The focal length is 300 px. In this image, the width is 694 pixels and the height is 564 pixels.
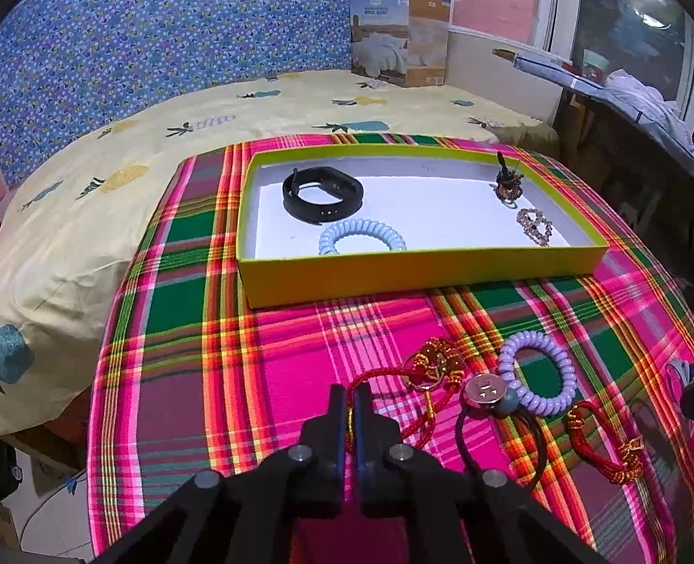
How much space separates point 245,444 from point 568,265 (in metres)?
0.238

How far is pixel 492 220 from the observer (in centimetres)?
23.4

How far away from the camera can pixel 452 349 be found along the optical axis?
14.5 centimetres

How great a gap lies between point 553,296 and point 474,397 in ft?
0.380

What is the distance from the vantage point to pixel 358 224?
201 millimetres

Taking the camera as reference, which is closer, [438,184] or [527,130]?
[438,184]

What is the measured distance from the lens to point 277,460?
0.227 feet

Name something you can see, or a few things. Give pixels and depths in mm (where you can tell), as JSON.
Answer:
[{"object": "dark beaded charm", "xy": [507, 181], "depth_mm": 261}, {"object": "black watch band", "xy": [323, 198]}, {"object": "beaded bracelet", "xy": [534, 225]}, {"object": "red knotted charm", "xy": [434, 367], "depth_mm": 137}, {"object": "pale blue spiral tie", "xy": [363, 237]}, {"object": "purple spiral hair tie", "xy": [537, 374]}]

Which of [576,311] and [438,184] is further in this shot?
[438,184]

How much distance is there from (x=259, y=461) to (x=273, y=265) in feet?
0.287

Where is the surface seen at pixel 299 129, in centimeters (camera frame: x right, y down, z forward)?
(-10.3, -33.5, 59.5)

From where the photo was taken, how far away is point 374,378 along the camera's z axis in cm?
13.3

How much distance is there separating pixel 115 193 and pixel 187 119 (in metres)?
0.458

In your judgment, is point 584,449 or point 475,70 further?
point 475,70

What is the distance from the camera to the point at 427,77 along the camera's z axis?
1.178 metres

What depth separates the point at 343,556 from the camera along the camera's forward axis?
0.077 m

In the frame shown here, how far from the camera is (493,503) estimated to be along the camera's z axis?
0.163 ft

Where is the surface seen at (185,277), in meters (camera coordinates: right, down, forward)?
(-0.102, -0.005, 0.172)
